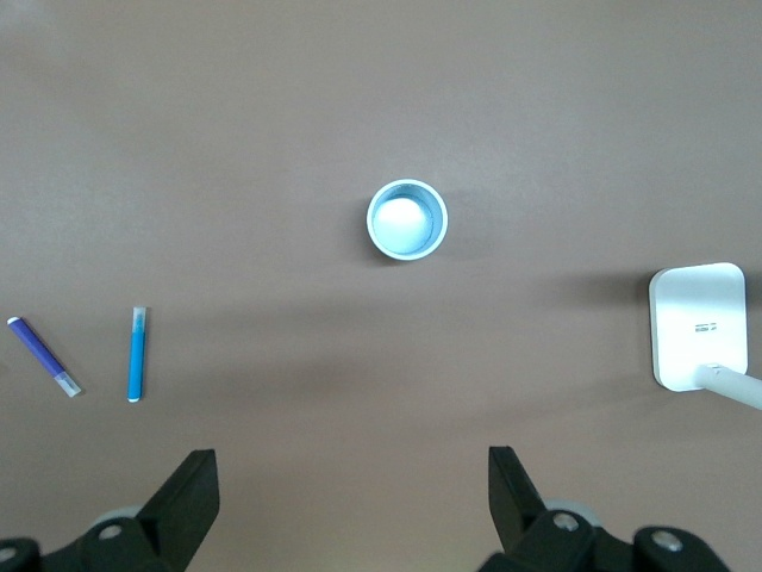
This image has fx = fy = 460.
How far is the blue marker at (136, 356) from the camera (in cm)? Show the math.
True span ≈ 13.1 cm
Opposite edges: (134, 402), (140, 307)
Span in the image = √((140 − 134)² + (402 − 307)²) = 95 px
Distance from the camera = focal length × true span ÷ span in the image = 460 × 13.1 ÷ 95 = 63.4 cm
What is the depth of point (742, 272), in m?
0.614
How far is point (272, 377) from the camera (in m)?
0.633
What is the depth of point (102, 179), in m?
0.601
